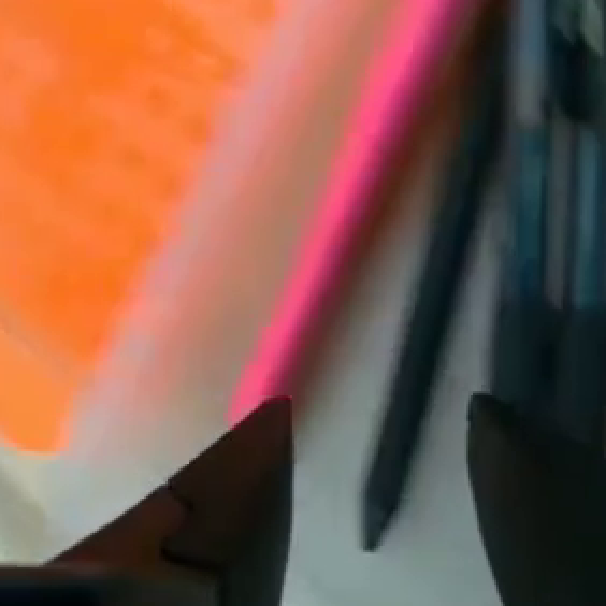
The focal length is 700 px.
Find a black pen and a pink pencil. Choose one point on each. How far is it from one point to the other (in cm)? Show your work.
Black pen: at (473, 160), depth ≈ 13.5 cm
Pink pencil: at (355, 194), depth ≈ 14.4 cm
Offset across the image ≈ 2.3 cm
Depth offset = 14.4 − 13.5 = 0.9 cm
Straight-line distance = √(offset across the image² + depth offset²) = √(2.3² + 0.9²) = 2.5 cm
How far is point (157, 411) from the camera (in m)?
0.187
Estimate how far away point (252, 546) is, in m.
0.071
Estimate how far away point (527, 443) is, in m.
0.086
